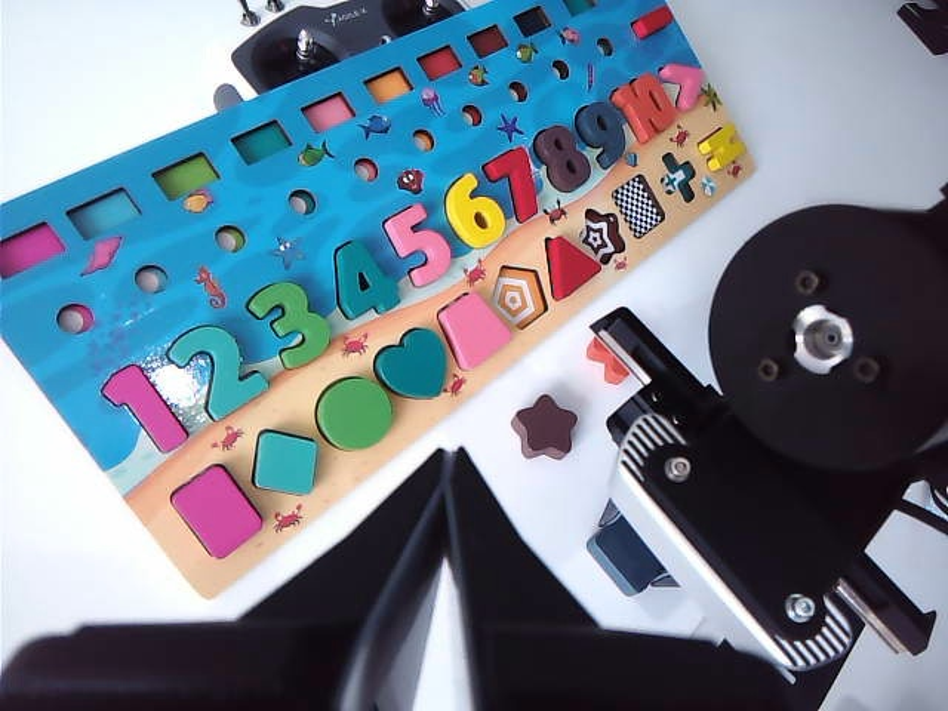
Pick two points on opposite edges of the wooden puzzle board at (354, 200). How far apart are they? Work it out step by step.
Real size ≈ 17.7 cm
Endpoints: (272, 92), (491, 380)
Size in the image = sqrt((491 - 272)^2 + (380 - 92)^2) = 362 px
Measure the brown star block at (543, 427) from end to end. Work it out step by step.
Real size ≈ 3.0 cm
Endpoints: (531, 408), (563, 456)
Size in the image = sqrt((563 - 531)^2 + (456 - 408)^2) = 58 px
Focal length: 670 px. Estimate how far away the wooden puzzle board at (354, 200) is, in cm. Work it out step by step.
Depth = focal length * real size / size in the image = 670 * 17.7 / 362 = 32.8 cm
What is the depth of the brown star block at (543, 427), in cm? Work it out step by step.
Depth = focal length * real size / size in the image = 670 * 3.0 / 58 = 34.7 cm
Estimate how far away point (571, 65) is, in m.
0.415
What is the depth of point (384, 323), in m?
0.333
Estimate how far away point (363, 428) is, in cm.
31.5
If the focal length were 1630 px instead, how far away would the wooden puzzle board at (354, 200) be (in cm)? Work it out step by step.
Depth = focal length * real size / size in the image = 1630 * 17.7 / 362 = 79.7 cm
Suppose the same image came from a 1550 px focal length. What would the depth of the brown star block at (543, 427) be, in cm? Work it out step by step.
Depth = focal length * real size / size in the image = 1550 * 3.0 / 58 = 80.2 cm
